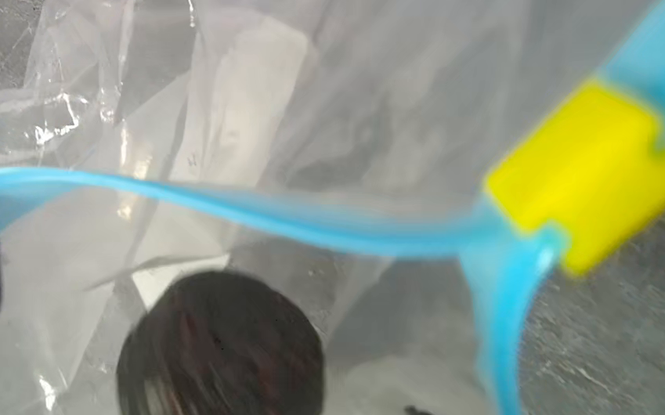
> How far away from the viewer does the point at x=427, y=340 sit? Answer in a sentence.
The point at x=427, y=340 has a depth from the camera of 9 inches.
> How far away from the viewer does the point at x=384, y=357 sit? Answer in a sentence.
The point at x=384, y=357 has a depth from the camera of 9 inches.
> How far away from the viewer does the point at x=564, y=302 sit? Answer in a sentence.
The point at x=564, y=302 has a depth from the camera of 9 inches.
